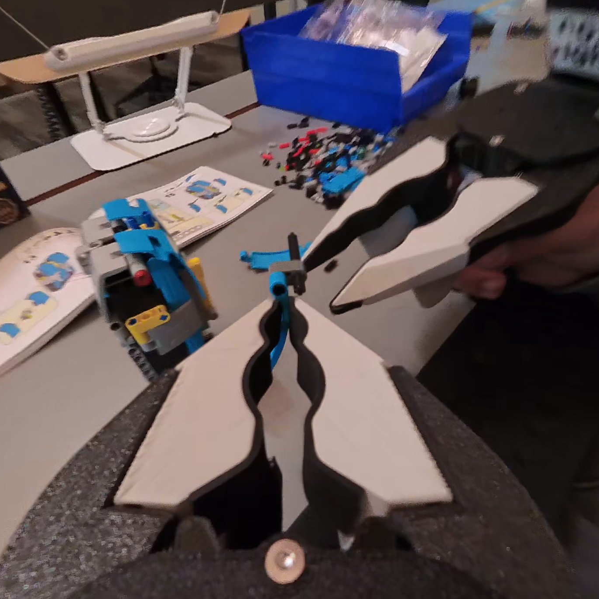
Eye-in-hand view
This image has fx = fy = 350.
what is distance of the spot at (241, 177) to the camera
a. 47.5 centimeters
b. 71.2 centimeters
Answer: a. 47.5 centimeters
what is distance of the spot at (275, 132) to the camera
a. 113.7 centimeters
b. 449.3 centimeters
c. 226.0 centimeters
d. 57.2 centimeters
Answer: d. 57.2 centimeters
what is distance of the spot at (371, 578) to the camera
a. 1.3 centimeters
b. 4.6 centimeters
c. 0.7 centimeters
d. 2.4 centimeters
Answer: b. 4.6 centimeters
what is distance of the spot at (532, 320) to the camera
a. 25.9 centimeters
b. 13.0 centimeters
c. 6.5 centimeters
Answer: a. 25.9 centimeters
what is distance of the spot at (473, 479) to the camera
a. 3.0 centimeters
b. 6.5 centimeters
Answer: b. 6.5 centimeters
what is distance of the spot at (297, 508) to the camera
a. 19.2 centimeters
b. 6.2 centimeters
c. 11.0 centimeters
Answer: a. 19.2 centimeters
